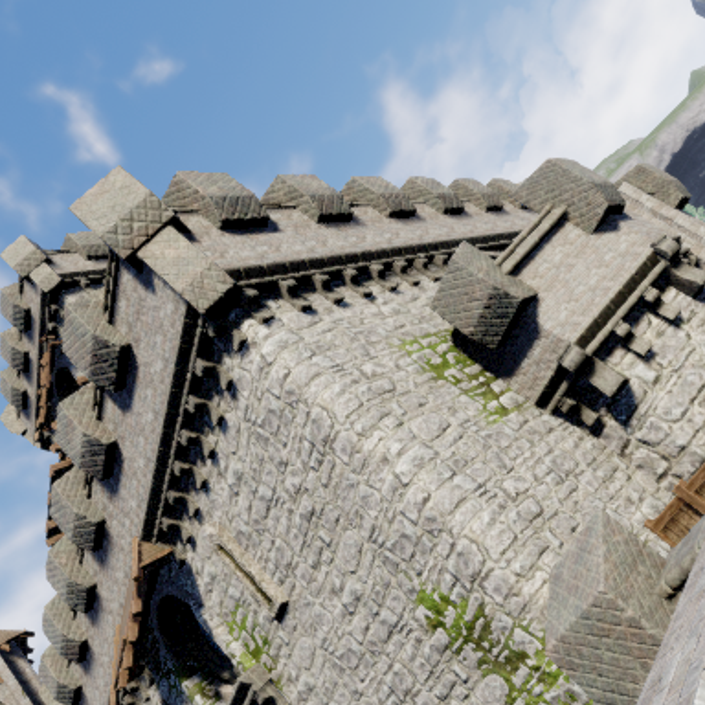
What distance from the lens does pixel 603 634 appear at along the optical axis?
6014mm

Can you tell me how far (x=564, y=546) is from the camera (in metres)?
9.31

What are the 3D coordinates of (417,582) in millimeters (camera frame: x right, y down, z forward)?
(1206, 4126, 10352)

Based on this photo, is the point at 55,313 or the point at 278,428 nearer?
the point at 278,428

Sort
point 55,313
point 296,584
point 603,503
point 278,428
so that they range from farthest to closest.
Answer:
point 55,313 → point 296,584 → point 278,428 → point 603,503

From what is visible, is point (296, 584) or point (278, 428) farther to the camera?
point (296, 584)

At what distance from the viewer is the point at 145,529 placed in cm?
1590

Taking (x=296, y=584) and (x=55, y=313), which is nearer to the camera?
(x=296, y=584)

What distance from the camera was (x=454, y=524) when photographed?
9.57m

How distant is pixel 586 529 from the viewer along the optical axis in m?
7.07

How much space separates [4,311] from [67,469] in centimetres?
833

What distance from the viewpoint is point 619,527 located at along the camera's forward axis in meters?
6.77

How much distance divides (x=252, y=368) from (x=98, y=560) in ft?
33.2

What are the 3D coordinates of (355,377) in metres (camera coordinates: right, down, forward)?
(0.12, 0.48, 11.46)

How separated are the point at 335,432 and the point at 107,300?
6.79 meters

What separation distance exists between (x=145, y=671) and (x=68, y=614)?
3.70 m

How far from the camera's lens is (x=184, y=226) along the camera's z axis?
1310 centimetres

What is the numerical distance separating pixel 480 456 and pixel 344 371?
306 cm

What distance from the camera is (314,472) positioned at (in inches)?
454

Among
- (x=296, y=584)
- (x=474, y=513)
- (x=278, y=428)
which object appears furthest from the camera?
(x=296, y=584)

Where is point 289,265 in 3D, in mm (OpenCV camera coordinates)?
(-1310, -1935, 13530)

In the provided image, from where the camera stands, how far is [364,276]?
49.8 feet

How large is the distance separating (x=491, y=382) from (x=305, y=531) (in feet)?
16.6
